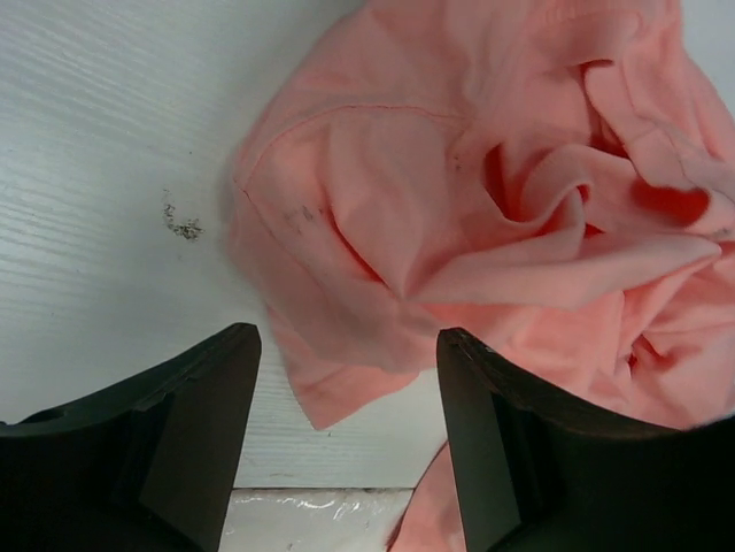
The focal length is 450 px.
Question: Which side of the fingers is the cloth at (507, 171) on, and how far over? (Unit: mm) Reply in plain English.
Answer: Just about 74 mm right.

Question: In the direction the gripper is pointing, how far off is the cloth? (Unit: mm) Reply in plain English.
Answer: Roughly 95 mm ahead of the tips.

